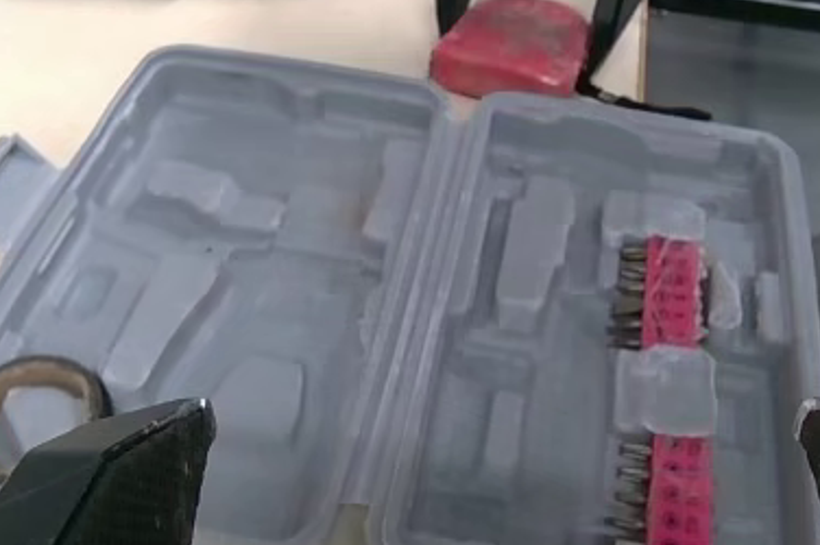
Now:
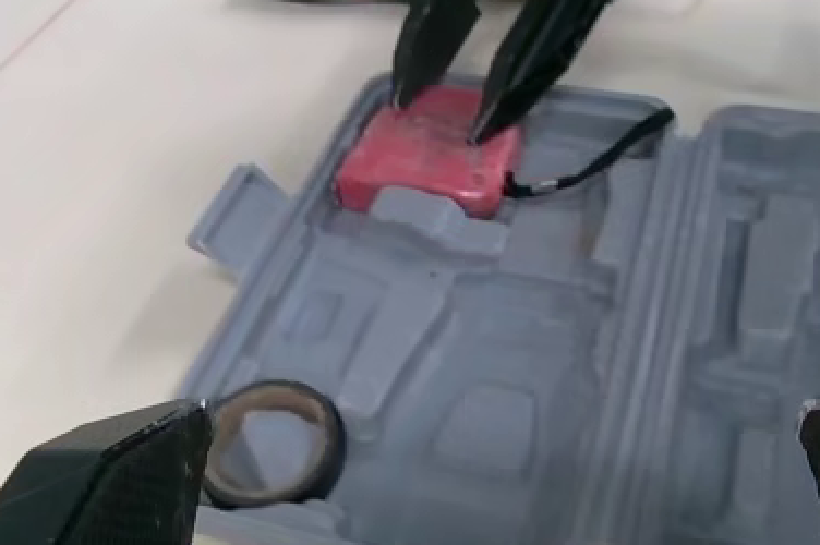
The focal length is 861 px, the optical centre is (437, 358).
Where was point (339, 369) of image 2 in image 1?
[107, 343]
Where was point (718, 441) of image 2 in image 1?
[474, 403]
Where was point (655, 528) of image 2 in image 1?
[409, 484]
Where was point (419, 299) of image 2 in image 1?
[193, 273]
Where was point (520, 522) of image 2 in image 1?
[285, 485]
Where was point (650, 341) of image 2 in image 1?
[413, 311]
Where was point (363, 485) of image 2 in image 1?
hidden
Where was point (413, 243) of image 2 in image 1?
[188, 218]
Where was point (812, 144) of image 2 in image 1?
[570, 130]
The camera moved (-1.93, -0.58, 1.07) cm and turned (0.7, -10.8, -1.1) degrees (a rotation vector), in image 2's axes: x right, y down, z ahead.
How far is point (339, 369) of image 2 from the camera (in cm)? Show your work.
In image 1: (107, 343)
Lens distortion: small
Corrected for the turn = (107, 343) rotated by (-0.7, 10.8, 1.1) degrees = (283, 350)
Parallax in x = 283 − 339 = -56 px
Pixels from centre = 283 − 437 = -154 px
Depth = (focal length × move right − pixels from centre × move ahead) ÷ parallax = (861 × (-1.93) − (-154) × 1.07) ÷ (-56) = (-1661.73 − (-164.78)) ÷ (-56) = -1496.95 ÷ (-56) = 26.7 cm
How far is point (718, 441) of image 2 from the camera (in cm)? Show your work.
In image 1: (474, 403)
Lens distortion: small
Corrected for the turn = (474, 403) rotated by (-0.7, 10.8, 1.1) degrees = (639, 417)
Parallax in x = 639 − 718 = -79 px
Pixels from centre = 639 − 437 = 202 px
Depth = (focal length × move right − pixels from centre × move ahead) ÷ parallax = (861 × (-1.93) − 202 × 1.07) ÷ (-79) = (-1661.73 − 216.14) ÷ (-79) = -1877.87 ÷ (-79) = 23.8 cm
